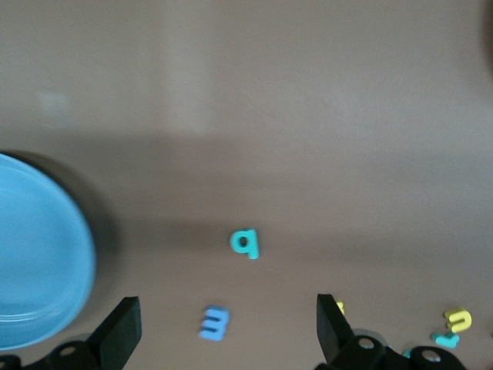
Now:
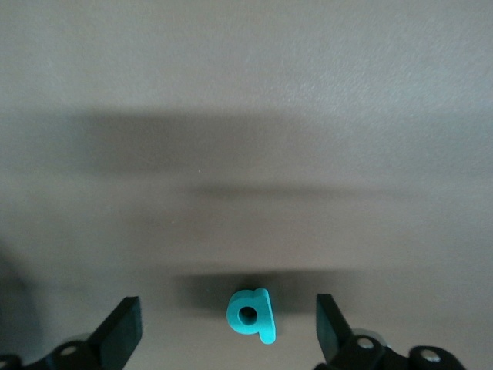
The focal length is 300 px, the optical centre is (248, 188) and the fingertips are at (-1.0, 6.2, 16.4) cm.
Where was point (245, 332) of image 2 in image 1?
[239, 251]
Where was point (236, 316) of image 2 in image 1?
[235, 241]
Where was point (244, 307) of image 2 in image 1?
[241, 236]
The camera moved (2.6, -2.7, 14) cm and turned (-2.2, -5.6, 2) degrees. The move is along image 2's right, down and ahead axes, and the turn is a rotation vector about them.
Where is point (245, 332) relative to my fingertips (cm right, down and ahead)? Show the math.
Same point in image 1: (239, 251)
Lens distortion: small
Without the rotation = (239, 251) rotated by (2.2, 5.6, -2) degrees = (270, 239)
Parallax in y = 239 - 332 = -93 px
Pixels from centre = 239 - 188 = 51 px
Depth = (focal length * move down - pixels from centre * move ahead) / parallax = (300 * (-2.7) - 51 * 14) / (-93) = (-810 - 714) / (-93) = -1524 / (-93) = 16.4 cm
Right of the camera = (x - centre x) * depth / focal length = (245 - 248) * 16.4 / 300 = -0.2 cm
Down from the camera = (y - centre y) * depth / focal length = (332 - 188) * 16.4 / 300 = 7.9 cm
Offset = (right, down, depth) - fingertips = (-0.2, 7.9, 16.4) - (-1.0, 6.2, 16.4) = (0.8, 1.7, 0.0) cm
Is that point where the fingertips would close? maybe
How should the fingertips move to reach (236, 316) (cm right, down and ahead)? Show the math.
Same point in image 1: (235, 241)
Lens distortion: small
Without the rotation = (235, 241) rotated by (2.2, 5.6, -2) degrees = (266, 229)
Parallax in y = 229 - 316 = -87 px
Pixels from centre = 229 - 188 = 41 px
Depth = (focal length * move down - pixels from centre * move ahead) / parallax = (300 * (-2.7) - 41 * 14) / (-87) = (-810 - 574) / (-87) = -1384 / (-87) = 15.9 cm
Right of the camera = (x - centre x) * depth / focal length = (236 - 248) * 15.9 / 300 = -0.6 cm
Down from the camera = (y - centre y) * depth / focal length = (316 - 188) * 15.9 / 300 = 6.8 cm
Offset = (right, down, depth) - fingertips = (-0.6, 6.8, 15.9) - (-1.0, 6.2, 16.4) = (0.4, 0.6, -0.5) cm
Is that point where the fingertips would close? yes
